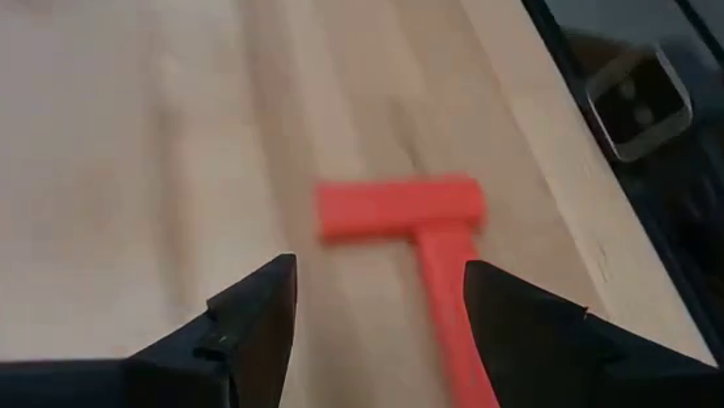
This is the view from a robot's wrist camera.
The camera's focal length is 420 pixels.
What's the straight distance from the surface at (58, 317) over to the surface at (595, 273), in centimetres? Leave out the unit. 23.8
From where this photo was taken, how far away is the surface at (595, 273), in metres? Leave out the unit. 0.211
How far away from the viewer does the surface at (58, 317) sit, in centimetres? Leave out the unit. 15.6
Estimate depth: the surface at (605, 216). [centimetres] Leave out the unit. 22.8
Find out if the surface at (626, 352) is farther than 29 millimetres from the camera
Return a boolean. True
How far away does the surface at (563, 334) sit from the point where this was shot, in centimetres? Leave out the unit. 6.9
